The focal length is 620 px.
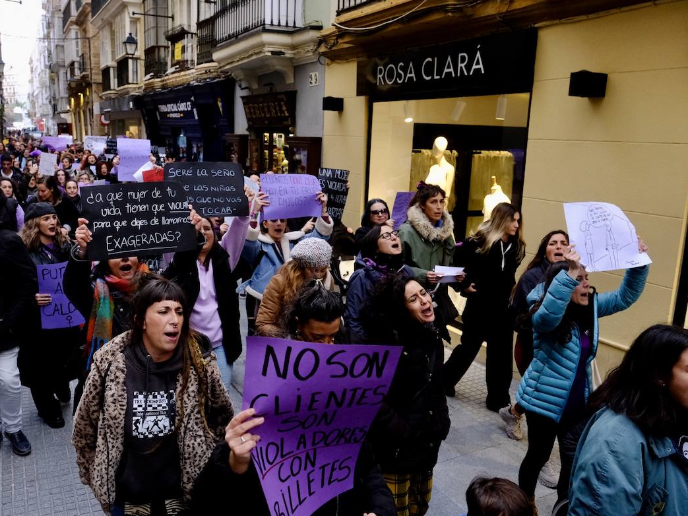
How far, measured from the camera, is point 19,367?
15.9 ft

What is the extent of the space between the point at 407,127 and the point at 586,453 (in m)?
7.49

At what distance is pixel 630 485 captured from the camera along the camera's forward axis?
2.21 metres

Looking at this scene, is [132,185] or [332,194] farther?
[332,194]

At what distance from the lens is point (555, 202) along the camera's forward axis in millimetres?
6426

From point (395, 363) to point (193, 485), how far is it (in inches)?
41.4

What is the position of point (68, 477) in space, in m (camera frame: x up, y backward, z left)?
(-1.55, -4.26, 1.94)

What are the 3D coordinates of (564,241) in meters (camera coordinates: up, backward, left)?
(0.12, -4.54, -1.57)

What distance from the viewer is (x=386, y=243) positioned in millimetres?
4381

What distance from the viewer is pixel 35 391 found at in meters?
4.93

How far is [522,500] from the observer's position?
84.4 inches

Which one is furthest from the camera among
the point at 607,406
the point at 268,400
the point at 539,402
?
the point at 539,402

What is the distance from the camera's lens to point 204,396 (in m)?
2.68

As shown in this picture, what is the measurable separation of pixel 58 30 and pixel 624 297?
62.1 m

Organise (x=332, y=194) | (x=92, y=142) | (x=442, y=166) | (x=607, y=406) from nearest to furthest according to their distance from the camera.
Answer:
(x=607, y=406)
(x=332, y=194)
(x=442, y=166)
(x=92, y=142)

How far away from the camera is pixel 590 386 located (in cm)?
370

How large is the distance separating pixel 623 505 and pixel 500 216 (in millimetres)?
3488

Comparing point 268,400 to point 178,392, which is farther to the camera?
point 178,392

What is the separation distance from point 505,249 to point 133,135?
26175 mm

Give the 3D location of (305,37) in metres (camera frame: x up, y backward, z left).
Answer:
(3.92, -11.12, 0.69)

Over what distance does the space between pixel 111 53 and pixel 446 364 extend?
29.4 meters

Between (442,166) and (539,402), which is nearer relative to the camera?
(539,402)

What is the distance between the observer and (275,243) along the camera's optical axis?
5478 millimetres
